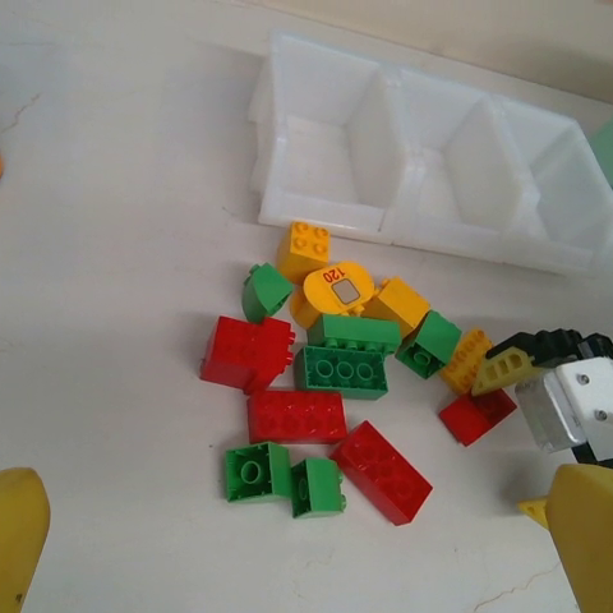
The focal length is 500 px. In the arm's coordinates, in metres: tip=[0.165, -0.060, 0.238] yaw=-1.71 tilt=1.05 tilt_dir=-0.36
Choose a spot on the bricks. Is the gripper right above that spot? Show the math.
Bricks: pixel (341, 370)
Where the gripper would land: (152, 575)
Gap right in the picture ≈ 0.114 m
Gap up in the picture ≈ 0.134 m
Picture right, in the arm's axes = (cos(yaw), sin(yaw)) = (cos(-1.71), sin(-1.71)) = (-0.139, -0.990)
Picture up, in the arm's axes = (-sin(yaw), cos(yaw)) = (0.990, -0.139)
Move = gap right * picture right + gap up * picture up = 0.114 * (-0.139, -0.990) + 0.134 * (0.990, -0.139) = (0.117, -0.131) m
New position = tip + move = (0.165, -0.060) + (0.117, -0.131) = (0.282, -0.191) m
Length of the move = sqrt(0.117^2 + (-0.131)^2) = 0.176 m
Lined up (within 0.02 m)? 0.176 >= 0.02, so no
